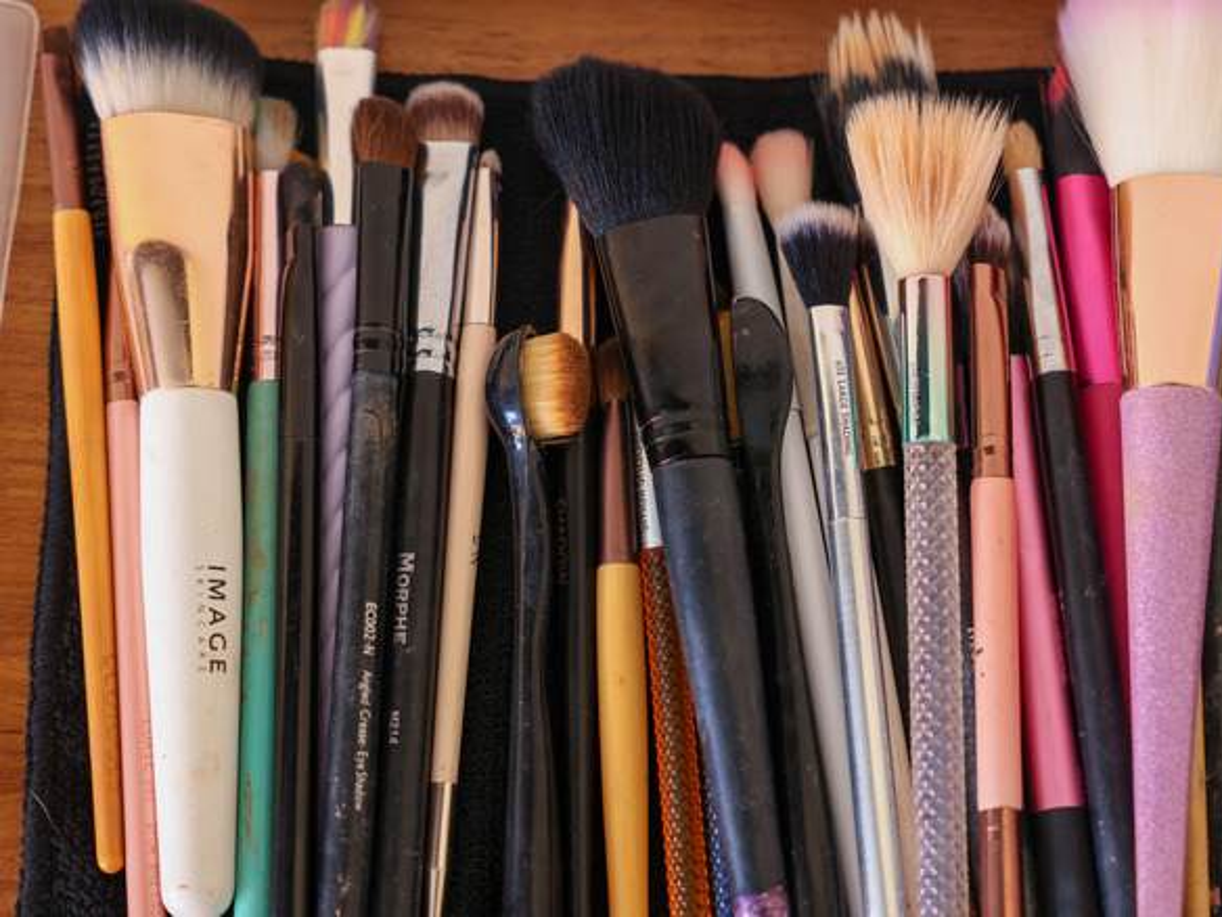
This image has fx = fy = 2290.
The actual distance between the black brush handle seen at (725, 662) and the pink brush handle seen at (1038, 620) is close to 5.8cm.
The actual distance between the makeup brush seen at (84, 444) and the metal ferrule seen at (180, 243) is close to 4.0cm.
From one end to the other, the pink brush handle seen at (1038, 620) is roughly 8.0cm.
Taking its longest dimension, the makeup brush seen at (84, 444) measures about 15.2cm.
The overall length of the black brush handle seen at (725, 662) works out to 7.7cm.
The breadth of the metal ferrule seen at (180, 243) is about 2.5cm.
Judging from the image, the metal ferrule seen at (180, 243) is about 5.0cm long.
